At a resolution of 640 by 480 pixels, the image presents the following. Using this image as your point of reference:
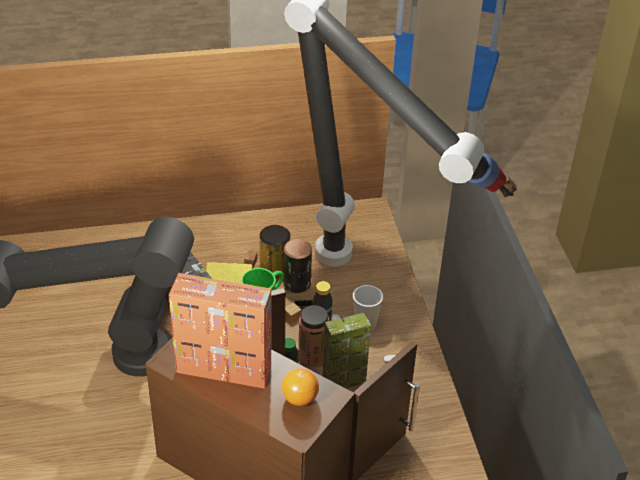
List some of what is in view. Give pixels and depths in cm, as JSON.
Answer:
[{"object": "can", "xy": [273, 247], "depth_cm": 257.9}]

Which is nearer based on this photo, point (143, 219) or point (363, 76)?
point (363, 76)

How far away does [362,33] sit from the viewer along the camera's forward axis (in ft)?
17.134

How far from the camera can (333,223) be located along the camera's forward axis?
259.0 centimetres

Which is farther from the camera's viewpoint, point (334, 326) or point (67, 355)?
point (67, 355)

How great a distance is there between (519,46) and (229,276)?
9.818 ft

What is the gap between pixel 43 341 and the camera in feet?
8.115

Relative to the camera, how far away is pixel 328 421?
6.468 ft

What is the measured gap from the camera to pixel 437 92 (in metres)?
3.687

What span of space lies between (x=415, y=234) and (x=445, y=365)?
66.59 inches

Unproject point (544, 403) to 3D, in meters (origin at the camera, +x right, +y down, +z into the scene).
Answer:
(0.490, 0.357, 2.388)

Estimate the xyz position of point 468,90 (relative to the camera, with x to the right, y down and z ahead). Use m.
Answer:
(0.503, -0.507, 3.705)

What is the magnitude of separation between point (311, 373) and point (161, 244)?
0.421m

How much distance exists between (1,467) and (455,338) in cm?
132.8

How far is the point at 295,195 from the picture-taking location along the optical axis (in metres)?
2.927

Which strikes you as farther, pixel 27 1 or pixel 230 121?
pixel 27 1

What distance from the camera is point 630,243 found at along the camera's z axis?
13.059 feet

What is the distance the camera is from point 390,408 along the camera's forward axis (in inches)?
85.39
